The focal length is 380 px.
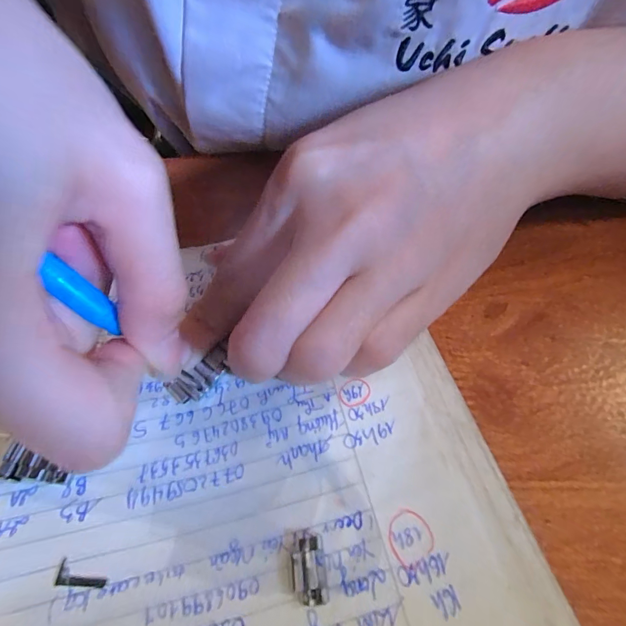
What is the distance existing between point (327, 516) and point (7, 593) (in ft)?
0.258

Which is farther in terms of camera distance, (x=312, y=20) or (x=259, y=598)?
(x=312, y=20)

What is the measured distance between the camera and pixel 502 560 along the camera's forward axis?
9.3 cm

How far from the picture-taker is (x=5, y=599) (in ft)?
0.296

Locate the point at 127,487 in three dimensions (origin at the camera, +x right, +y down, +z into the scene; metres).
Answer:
(-0.052, 0.049, 0.107)

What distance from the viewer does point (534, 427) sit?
0.378 ft

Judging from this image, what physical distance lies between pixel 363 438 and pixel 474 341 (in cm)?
5.4

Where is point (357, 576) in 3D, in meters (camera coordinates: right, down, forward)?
(0.011, 0.065, 0.094)

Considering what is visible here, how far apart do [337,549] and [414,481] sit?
27 millimetres

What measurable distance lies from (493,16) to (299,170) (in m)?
0.086

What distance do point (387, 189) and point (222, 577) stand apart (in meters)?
0.107

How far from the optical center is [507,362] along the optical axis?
0.417 feet

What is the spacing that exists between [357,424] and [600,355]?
0.084 meters

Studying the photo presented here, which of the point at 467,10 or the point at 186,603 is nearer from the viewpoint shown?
the point at 186,603

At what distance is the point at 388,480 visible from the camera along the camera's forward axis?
10.6cm

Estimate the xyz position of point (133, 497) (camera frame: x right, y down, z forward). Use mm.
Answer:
(-50, 51, 106)

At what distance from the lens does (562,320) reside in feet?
0.441

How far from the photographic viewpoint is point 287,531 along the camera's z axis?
101mm

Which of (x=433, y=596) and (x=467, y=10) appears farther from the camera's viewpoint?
(x=467, y=10)

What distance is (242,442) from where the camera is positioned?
0.381 feet

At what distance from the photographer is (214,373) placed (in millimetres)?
128
